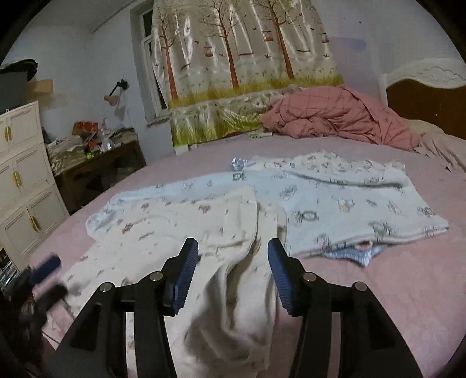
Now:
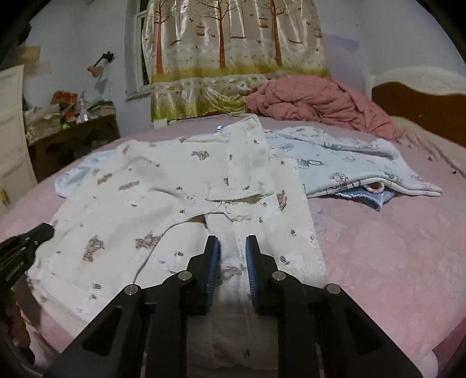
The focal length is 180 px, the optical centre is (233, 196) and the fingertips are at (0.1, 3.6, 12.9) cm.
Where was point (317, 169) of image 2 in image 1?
[307, 228]
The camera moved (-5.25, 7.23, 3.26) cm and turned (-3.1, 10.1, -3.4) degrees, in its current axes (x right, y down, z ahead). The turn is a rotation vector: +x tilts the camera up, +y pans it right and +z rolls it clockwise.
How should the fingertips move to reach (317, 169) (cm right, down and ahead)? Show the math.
Same point in image 1: (307, 228)
Lens distortion: too large to triangulate
Estimated depth ≈ 22.2 cm
Right of the camera ≈ 11.3 cm
Down from the camera ≈ -3.7 cm
From the fingertips = (right, down, depth) − fingertips = (11.3, -3.7, 22.2) − (0.1, 3.6, 12.9) = (11.2, -7.3, 9.3) cm
Between the fingers? no
